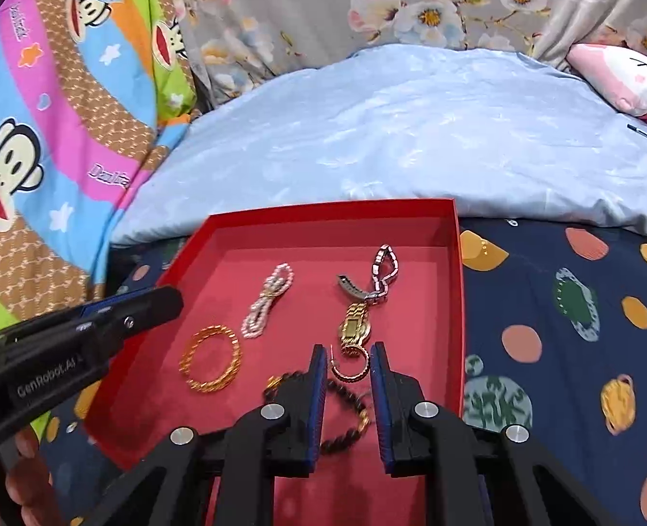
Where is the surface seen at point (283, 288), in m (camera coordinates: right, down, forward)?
(-0.034, 0.021, 0.251)

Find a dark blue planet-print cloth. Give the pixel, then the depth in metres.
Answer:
[563, 322], 0.157 metres

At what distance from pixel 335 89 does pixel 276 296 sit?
0.610 metres

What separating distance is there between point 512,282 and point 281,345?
18.3 centimetres

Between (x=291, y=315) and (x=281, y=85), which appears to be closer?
(x=291, y=315)

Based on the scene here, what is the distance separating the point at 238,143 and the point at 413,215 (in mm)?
387

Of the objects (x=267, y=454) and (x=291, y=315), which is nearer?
(x=267, y=454)

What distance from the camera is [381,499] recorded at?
12.2 cm

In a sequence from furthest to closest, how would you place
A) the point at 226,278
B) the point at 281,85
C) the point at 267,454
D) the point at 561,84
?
1. the point at 281,85
2. the point at 561,84
3. the point at 226,278
4. the point at 267,454

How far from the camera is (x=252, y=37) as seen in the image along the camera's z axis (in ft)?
2.630

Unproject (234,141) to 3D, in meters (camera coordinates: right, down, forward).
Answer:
(-0.167, -0.226, 0.506)

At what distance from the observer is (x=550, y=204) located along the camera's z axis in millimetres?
213

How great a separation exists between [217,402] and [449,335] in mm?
171

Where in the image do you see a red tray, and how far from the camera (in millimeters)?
[458,294], 157 millimeters

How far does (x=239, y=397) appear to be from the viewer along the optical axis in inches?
7.56

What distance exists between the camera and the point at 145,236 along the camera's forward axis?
0.377m

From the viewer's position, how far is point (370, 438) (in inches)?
5.89

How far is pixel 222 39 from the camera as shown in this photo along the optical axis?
0.803 meters

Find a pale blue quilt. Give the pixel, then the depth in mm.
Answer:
[420,140], 335 mm

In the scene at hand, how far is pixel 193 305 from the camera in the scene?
27.4 centimetres

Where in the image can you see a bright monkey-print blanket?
[54,116]
